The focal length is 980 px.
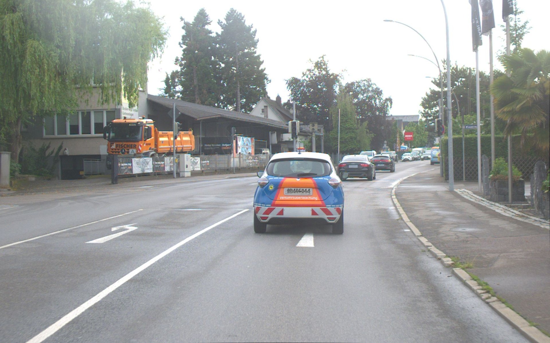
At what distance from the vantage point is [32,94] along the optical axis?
156ft

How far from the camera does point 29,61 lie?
149ft

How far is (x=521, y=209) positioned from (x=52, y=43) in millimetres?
27746

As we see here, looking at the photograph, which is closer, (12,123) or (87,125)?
(12,123)

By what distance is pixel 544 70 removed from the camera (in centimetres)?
2321

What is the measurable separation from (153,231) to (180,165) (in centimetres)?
3850

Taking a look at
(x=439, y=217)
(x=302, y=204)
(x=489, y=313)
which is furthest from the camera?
(x=439, y=217)

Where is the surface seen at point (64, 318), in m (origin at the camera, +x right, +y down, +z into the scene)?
(-1.84, 1.32, 8.64)

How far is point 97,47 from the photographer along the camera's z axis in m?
48.8

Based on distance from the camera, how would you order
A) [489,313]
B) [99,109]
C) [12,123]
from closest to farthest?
1. [489,313]
2. [12,123]
3. [99,109]

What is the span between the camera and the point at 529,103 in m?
23.2

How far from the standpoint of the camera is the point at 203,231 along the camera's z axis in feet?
59.0

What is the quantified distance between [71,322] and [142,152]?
42.9 m

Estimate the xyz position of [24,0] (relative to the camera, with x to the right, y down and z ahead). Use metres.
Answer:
(-11.67, -7.82, 45.99)

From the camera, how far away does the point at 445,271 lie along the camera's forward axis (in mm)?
12369

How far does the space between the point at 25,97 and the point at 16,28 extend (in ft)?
13.5

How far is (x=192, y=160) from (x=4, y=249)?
43.5 meters

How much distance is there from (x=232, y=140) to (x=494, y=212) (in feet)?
171

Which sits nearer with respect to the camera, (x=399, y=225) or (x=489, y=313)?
(x=489, y=313)

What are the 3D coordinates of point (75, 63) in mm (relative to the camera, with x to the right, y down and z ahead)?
(-9445, -4974, 46867)

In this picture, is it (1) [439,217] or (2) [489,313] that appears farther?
(1) [439,217]

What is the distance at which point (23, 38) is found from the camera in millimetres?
45148

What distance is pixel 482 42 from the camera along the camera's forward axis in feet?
107
